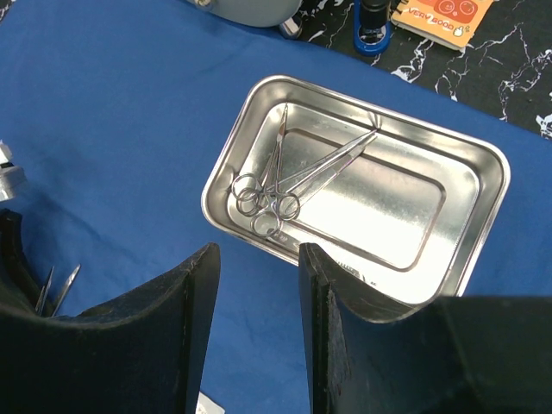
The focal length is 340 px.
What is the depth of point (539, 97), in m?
0.315
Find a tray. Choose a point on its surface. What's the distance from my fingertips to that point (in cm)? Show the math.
Where the fingertips would meet: pixel (258, 248), depth ≈ 14.9 cm
Tray: pixel (405, 217), depth ≈ 32.2 cm
Ahead = object depth - fingertip depth = 32.2 - 14.9 = 17.3 cm
Right of the fingertips ≈ 13.1 cm
Down from the fingertips ≈ -1.0 cm
Total distance = √(ahead² + right² + down²) = √(17.3² + 13.1² + (-1.0)²) = 21.7 cm
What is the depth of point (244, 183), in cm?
35.9
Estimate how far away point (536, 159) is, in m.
0.301
